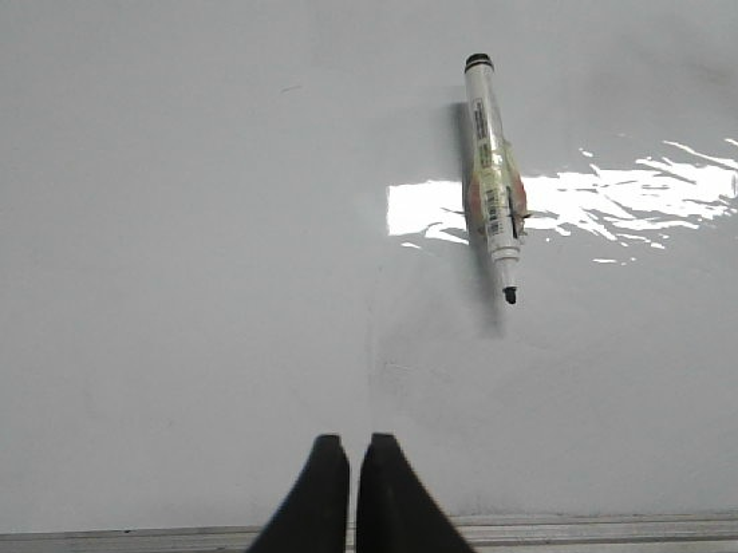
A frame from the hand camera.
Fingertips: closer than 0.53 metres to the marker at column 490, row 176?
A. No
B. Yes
B
